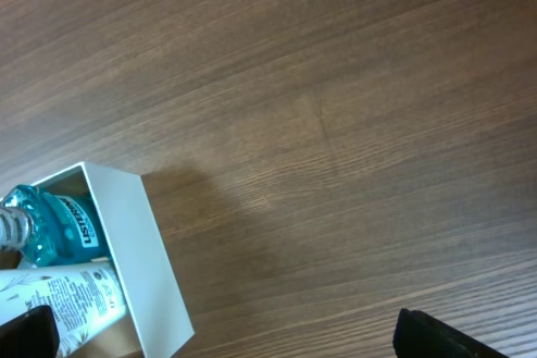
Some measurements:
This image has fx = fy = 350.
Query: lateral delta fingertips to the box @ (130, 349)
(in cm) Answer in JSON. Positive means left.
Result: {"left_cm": 11.6}
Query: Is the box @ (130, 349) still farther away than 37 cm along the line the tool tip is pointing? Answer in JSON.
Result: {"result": false}
